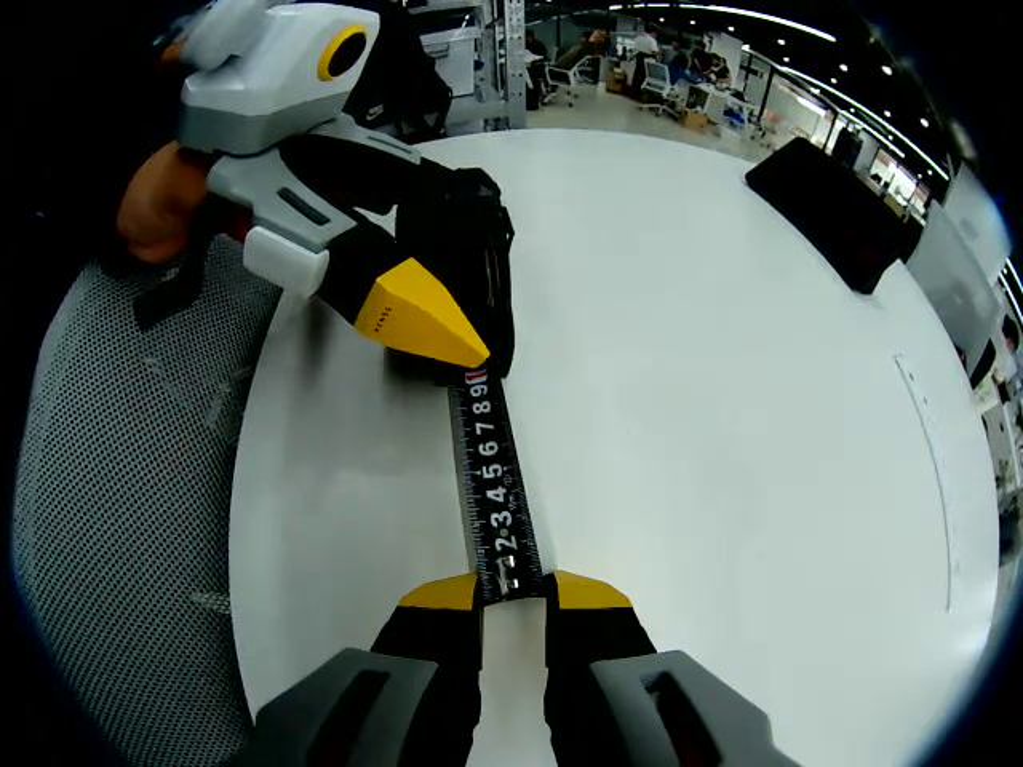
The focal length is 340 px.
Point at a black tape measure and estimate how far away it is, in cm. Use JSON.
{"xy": [499, 526], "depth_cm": 11.4}
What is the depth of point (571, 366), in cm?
16.5
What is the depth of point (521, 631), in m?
0.113
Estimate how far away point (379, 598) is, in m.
0.119
